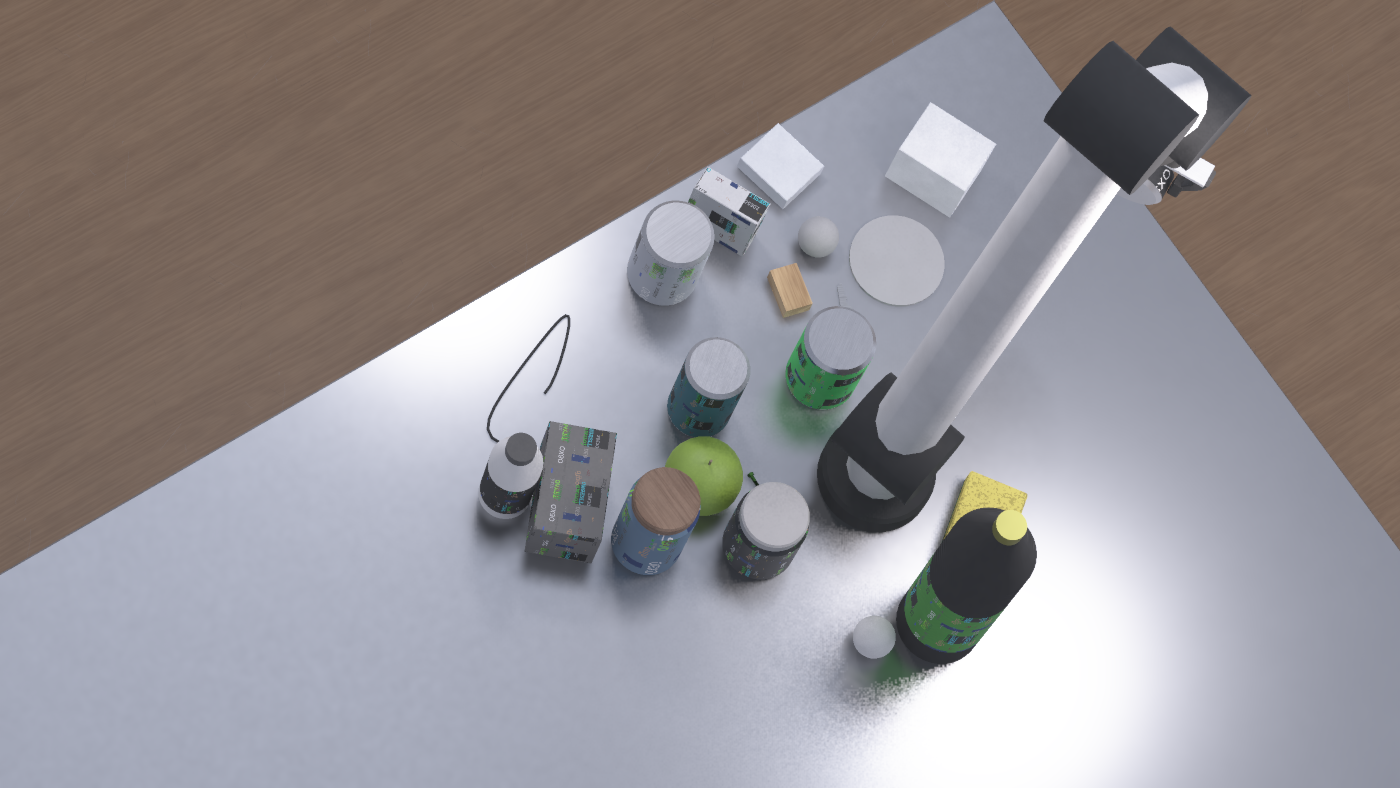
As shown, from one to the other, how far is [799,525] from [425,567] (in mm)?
374

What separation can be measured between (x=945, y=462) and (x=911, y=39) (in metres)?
1.221

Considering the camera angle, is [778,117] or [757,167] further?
[778,117]

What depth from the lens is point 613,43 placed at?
4.978 meters

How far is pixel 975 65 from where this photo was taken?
4210mm

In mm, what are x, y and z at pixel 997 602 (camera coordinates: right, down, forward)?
(285, 200, 3780)

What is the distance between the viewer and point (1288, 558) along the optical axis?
4.070 m

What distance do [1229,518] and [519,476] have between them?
76.0 centimetres

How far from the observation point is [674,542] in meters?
3.853

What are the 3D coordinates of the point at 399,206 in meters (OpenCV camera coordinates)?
(-0.370, -0.231, 4.852)

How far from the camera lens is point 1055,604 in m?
4.010

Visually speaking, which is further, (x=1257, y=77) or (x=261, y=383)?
(x=1257, y=77)

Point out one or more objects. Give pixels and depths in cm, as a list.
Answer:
- jar [766, 530]: 387.8 cm
- bottle [966, 584]: 375.1 cm

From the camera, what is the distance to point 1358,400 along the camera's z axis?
4.976 m

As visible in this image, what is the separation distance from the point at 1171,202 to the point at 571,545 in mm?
1402

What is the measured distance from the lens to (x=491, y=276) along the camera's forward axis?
4840mm

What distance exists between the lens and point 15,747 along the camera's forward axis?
12.409 feet
